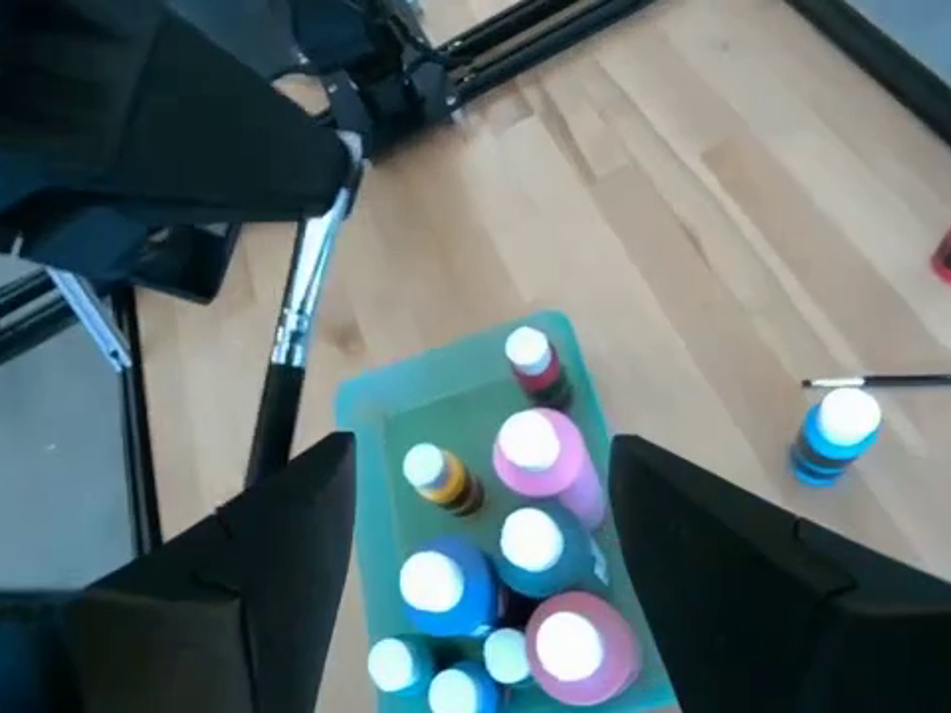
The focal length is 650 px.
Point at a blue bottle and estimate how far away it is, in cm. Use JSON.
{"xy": [843, 418], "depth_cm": 33.9}
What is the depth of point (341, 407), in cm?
48.8
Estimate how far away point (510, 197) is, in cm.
59.4
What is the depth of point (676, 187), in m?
0.541
